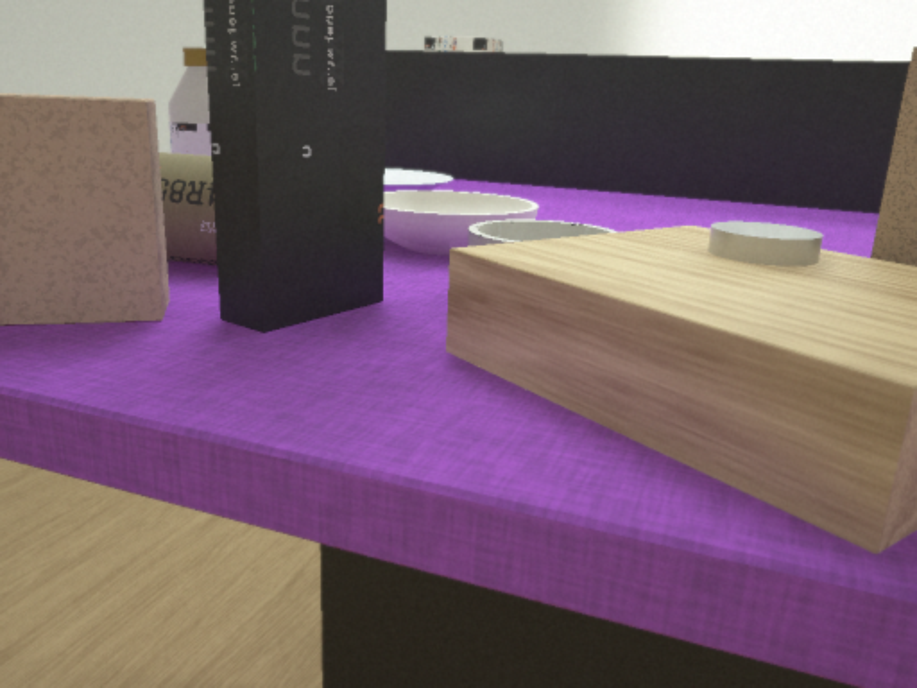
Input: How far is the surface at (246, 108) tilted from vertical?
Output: Approximately 0 deg.
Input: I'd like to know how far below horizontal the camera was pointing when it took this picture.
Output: Approximately 18 deg.
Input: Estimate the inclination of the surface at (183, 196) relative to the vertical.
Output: Approximately 22 deg.
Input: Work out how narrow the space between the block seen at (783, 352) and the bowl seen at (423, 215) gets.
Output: Approximately 13.5 centimeters.
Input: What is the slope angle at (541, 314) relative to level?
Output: Approximately 90 deg.
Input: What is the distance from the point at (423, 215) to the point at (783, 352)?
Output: Approximately 32.8 centimeters.
